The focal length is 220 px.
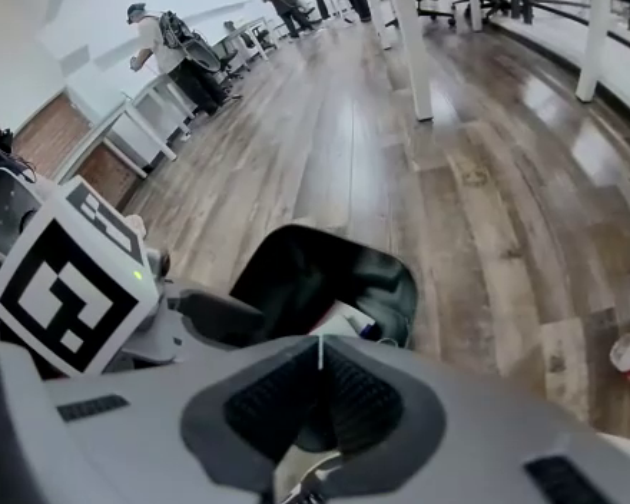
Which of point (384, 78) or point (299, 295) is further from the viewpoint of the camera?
point (384, 78)

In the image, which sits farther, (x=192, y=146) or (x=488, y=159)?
(x=192, y=146)

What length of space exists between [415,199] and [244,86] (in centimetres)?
288.8

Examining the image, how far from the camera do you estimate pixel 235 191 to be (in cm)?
94.0

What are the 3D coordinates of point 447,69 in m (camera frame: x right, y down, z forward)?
(0.652, -0.883, 0.740)

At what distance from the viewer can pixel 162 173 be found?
1.790 metres

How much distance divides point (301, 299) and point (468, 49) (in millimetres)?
1571

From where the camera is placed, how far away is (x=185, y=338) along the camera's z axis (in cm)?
12.3

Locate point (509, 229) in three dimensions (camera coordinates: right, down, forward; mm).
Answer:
(429, -39, 380)

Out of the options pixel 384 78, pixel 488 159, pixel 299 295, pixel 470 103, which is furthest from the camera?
pixel 384 78

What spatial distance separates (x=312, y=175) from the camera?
74.8 cm

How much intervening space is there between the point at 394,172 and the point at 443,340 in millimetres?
465

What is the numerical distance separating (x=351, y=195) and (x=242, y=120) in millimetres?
1355

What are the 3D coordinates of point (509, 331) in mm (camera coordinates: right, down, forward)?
(353, 157, 311)

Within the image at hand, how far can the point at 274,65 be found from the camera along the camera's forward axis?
227.9cm

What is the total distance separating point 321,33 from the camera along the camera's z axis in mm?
2509

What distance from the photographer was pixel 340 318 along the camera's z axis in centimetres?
39.8

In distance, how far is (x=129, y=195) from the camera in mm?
1988

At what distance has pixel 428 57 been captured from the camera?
85.2 cm

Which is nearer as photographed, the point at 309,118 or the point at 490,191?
the point at 490,191

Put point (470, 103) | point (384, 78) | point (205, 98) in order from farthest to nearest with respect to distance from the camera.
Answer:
point (205, 98), point (384, 78), point (470, 103)

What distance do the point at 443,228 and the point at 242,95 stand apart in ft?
8.234

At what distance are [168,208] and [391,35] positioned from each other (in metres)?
2.267
